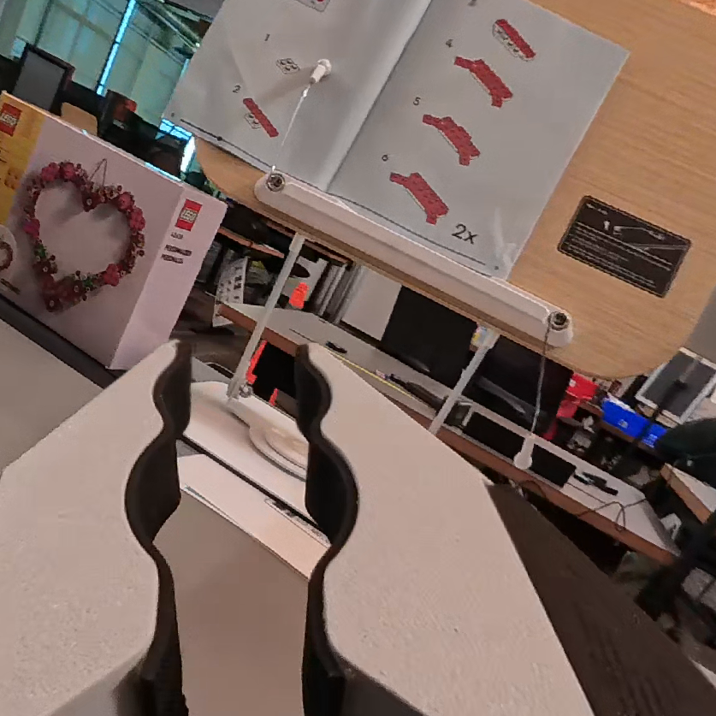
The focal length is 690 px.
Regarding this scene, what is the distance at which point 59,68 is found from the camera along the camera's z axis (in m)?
3.58

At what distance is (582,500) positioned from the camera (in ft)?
5.25

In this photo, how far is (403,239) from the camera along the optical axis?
1.418ft

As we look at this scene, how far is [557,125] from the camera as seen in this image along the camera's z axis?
468 mm

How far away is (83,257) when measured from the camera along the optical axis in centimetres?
48.3

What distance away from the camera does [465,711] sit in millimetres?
66

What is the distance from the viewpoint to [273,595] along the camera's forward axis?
30.5 cm

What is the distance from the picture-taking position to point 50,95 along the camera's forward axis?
11.776 feet

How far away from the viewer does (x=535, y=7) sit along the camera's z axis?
1.564ft
